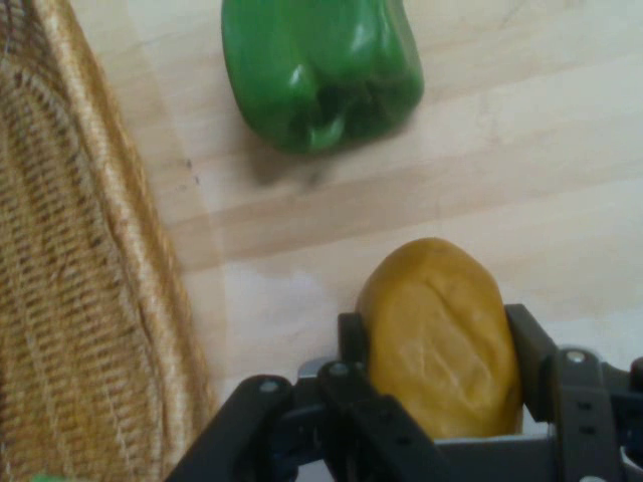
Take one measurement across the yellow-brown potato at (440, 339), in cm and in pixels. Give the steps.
Real size ~ 3.9 cm
Edges: (370, 351), (509, 329)
Size in pixels = sqrt((509 - 370)**2 + (351 - 329)**2) = 141 px
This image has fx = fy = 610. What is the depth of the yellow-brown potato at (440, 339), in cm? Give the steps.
Distance = focal length * real size / size in pixels = 610 * 3.9 / 141 = 16.9 cm
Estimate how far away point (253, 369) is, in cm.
26.0
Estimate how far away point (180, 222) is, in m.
0.28
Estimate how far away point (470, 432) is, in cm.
14.7
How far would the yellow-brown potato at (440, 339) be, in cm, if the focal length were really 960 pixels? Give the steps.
Distance = focal length * real size / size in pixels = 960 * 3.9 / 141 = 26.6 cm
